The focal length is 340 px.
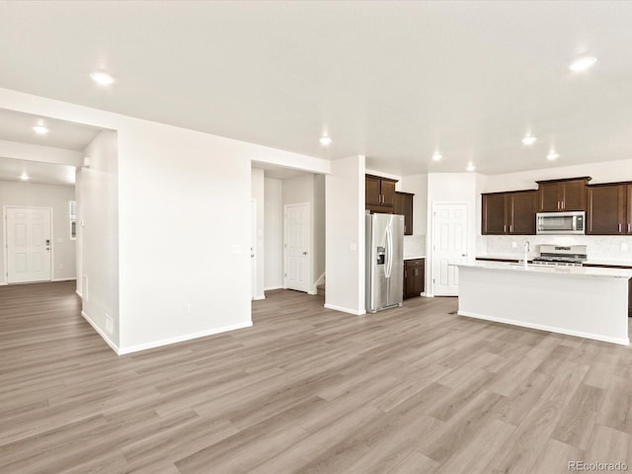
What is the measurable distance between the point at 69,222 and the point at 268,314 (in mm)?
7913

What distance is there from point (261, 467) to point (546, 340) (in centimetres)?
423

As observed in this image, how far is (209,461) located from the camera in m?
2.15

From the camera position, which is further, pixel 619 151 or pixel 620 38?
pixel 619 151

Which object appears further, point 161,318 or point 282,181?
point 282,181

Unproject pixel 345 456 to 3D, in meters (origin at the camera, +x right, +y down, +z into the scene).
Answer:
(0.19, 1.43, 2.21)

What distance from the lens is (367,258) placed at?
19.9 feet

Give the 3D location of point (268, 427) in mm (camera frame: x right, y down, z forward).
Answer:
(-358, 1422, 2533)

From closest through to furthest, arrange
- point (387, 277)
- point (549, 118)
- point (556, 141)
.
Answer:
1. point (549, 118)
2. point (556, 141)
3. point (387, 277)

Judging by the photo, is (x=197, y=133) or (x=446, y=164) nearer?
(x=197, y=133)

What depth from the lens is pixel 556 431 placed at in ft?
8.16

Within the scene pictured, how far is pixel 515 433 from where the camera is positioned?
8.07ft

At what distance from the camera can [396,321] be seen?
216 inches

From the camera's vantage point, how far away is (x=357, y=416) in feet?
8.80

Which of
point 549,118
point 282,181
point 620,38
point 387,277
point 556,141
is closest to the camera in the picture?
point 620,38

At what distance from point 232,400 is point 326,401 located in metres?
0.81

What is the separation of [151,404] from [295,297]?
4.64 metres

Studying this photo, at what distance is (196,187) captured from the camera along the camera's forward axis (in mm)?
4531

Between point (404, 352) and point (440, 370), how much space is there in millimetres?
594

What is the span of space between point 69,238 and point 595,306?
12.4 metres

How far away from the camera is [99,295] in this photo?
187 inches

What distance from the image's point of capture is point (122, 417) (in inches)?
105

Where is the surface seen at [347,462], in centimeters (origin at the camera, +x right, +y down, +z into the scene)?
(20, 143, 214)
